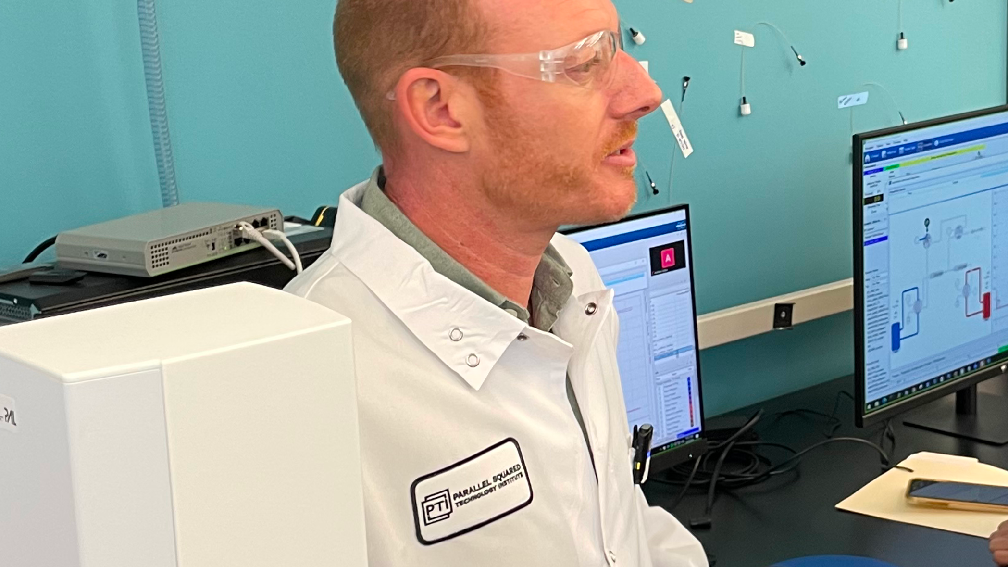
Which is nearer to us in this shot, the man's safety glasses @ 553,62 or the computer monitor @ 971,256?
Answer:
the man's safety glasses
